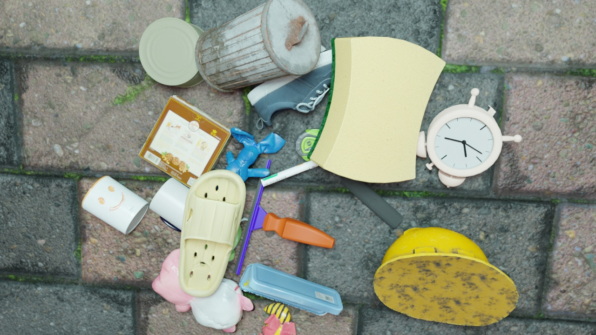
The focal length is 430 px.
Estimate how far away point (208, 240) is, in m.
0.770
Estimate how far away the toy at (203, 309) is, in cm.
90.4
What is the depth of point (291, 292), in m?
0.839
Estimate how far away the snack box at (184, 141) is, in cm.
87.5
